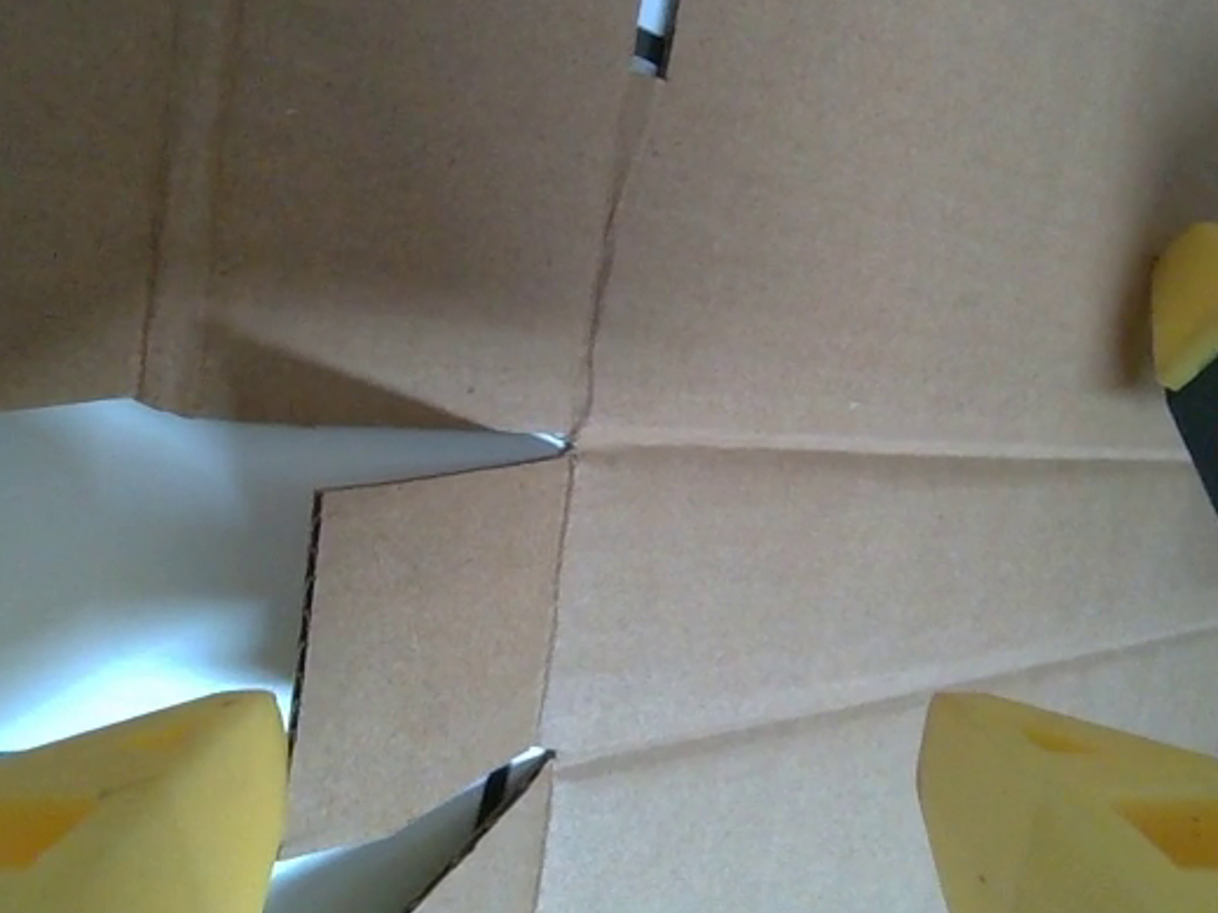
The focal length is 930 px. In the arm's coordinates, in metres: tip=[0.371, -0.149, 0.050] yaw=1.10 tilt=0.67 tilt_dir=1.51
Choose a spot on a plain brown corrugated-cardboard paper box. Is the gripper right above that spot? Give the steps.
Plain brown corrugated-cardboard paper box: at (244, 125)
Going straight down, the gripper lands at: (433, 605)
Gap right in the picture ≈ -0.020 m
Gap up in the picture ≈ 0.062 m
Picture right, in the arm's axes = (cos(yaw), sin(yaw)) = (cos(1.10), sin(1.10)) = (0.454, 0.891)
Picture up, in the arm's axes = (-sin(yaw), cos(yaw)) = (-0.891, 0.454)
Move = gap right * picture right + gap up * picture up = -0.020 * (0.454, 0.891) + 0.062 * (-0.891, 0.454) = (-0.064, 0.010) m
Target = tip + move = (0.371, -0.149) + (-0.064, 0.010) = (0.307, -0.139) m
Length of the move = sqrt((-0.064)^2 + 0.010^2) = 0.065 m
Lined up (within 0.02 m)? 0.065 >= 0.02, so no
